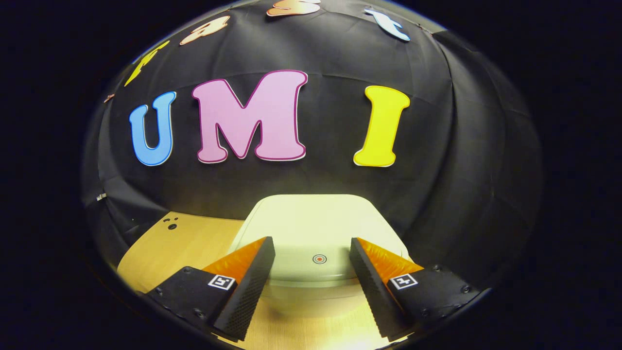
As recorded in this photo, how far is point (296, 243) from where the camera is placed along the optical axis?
0.166m

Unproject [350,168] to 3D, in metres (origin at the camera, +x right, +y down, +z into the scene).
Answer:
(0.123, -0.040, 0.485)

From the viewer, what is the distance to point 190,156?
0.409 metres

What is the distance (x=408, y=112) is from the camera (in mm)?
400

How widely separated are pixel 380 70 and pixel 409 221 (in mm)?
745

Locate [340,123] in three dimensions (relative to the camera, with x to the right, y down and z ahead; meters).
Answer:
(0.084, -0.182, 0.413)

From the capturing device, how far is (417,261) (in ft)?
1.883

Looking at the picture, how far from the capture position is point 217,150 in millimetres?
415

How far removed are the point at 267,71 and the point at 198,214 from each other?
714 millimetres

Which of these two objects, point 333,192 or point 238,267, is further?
point 333,192

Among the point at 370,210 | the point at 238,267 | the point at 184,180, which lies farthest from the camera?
the point at 184,180

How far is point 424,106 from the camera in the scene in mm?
387

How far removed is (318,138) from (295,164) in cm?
10.8

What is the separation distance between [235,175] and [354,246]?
44.8 cm

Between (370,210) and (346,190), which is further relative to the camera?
(346,190)

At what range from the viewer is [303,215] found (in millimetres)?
229

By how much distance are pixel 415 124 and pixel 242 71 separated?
1.921 feet

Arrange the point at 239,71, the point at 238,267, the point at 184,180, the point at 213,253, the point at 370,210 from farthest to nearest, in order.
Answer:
the point at 184,180, the point at 213,253, the point at 239,71, the point at 370,210, the point at 238,267

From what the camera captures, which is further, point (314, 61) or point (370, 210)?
point (314, 61)

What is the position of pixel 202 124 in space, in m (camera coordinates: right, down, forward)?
(-0.334, -0.191, 0.364)

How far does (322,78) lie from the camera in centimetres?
34.4

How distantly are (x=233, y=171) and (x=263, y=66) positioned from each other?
0.379m

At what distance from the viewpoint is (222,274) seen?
0.073 m
